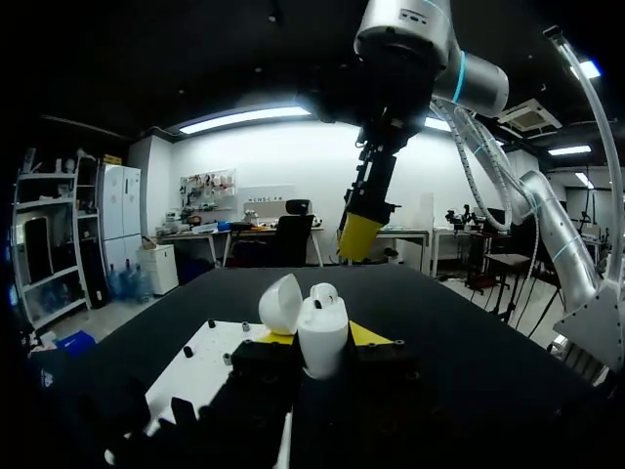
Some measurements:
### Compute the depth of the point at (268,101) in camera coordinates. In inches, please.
Around 96.0 inches.

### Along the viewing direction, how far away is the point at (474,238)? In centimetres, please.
Roughly 249.4 centimetres.

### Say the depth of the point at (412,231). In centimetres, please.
Close to 227.6 centimetres.

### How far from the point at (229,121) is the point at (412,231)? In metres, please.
My estimate is 2.996 metres.

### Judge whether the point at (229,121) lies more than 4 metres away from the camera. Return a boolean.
False

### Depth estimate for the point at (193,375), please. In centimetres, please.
16.1 centimetres.

